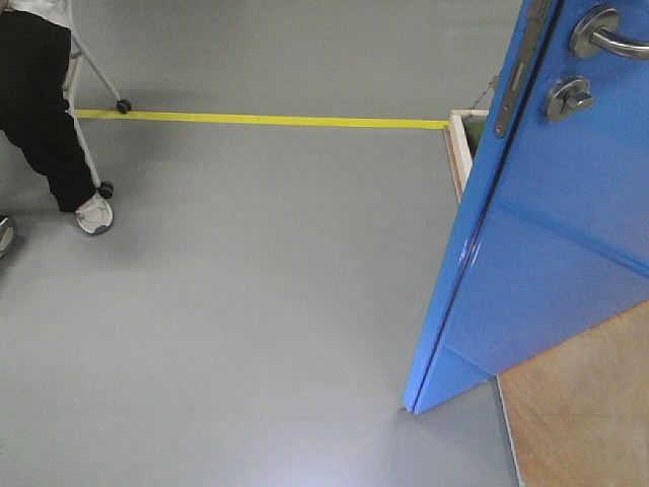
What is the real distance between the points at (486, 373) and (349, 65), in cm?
158.8
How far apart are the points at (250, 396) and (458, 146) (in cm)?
116.5
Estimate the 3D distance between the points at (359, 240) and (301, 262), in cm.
21.5
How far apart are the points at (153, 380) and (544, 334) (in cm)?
106.8
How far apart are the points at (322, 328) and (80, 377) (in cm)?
68.8
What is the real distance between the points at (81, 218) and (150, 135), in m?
0.493
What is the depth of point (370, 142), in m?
1.985
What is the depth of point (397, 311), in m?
1.495
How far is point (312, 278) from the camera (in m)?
1.572
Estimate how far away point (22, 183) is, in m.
1.875
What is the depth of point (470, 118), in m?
1.974
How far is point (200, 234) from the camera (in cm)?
168.7
